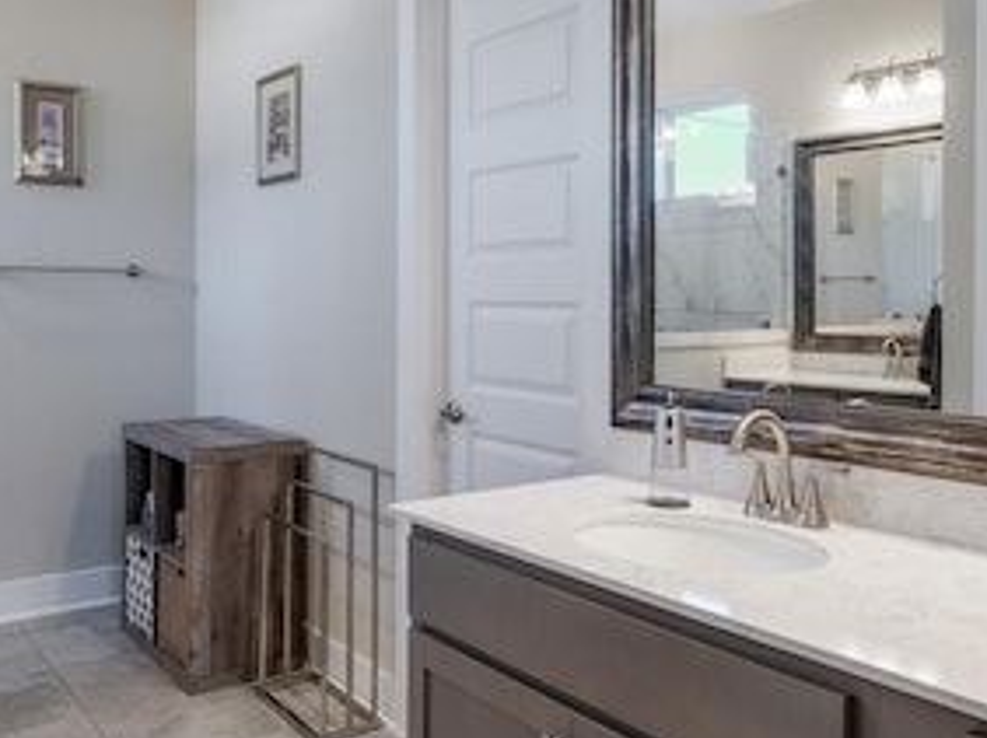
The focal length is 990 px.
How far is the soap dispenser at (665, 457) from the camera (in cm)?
171.7
